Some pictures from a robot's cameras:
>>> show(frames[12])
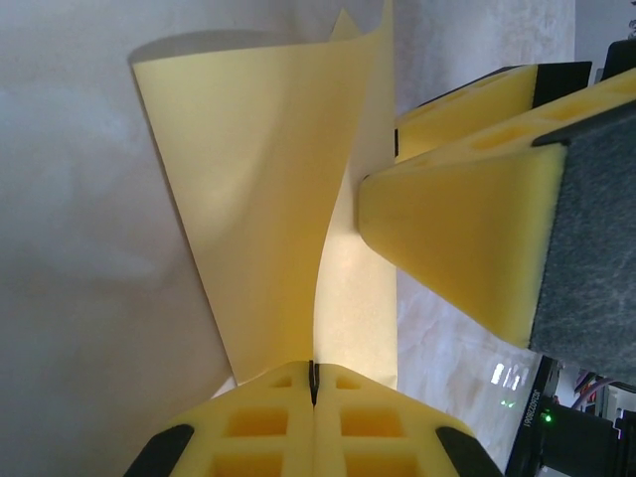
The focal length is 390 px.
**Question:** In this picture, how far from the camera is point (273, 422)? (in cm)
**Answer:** The camera is 7.2 cm from point (273, 422).

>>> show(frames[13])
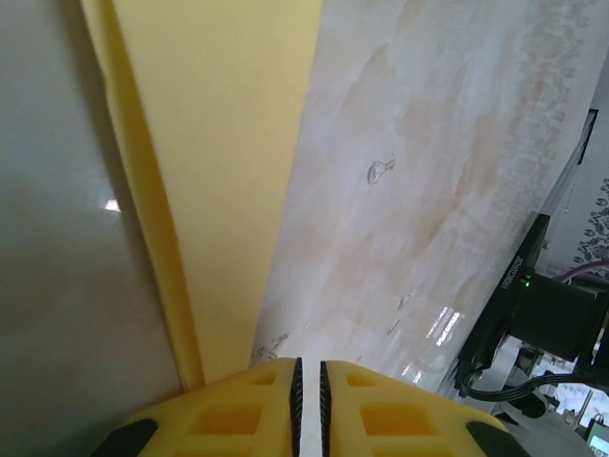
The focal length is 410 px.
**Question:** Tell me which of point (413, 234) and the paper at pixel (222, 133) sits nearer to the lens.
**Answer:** Closer: the paper at pixel (222, 133)

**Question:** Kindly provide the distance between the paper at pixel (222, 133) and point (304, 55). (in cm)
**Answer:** About 2.2 cm apart.

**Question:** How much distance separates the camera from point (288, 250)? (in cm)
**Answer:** It's 8.9 cm away.

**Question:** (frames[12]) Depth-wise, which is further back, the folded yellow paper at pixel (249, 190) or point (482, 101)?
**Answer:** It would be point (482, 101).

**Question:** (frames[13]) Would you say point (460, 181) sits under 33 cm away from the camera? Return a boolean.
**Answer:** True

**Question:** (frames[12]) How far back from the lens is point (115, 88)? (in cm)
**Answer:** Roughly 7.1 cm.

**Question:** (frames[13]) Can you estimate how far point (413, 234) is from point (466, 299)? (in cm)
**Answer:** The distance is about 13.7 cm.

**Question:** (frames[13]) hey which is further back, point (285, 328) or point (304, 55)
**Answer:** Point (285, 328) is deeper.

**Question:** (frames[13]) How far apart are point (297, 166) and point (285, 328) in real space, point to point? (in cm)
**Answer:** Best guess: 4.0 cm.

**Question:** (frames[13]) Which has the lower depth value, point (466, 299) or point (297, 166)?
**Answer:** Looks like point (297, 166).

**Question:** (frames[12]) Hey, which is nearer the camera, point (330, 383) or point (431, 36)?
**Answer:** Point (330, 383) is closer.

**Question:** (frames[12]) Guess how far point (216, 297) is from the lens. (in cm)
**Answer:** Its depth is about 9.2 cm.

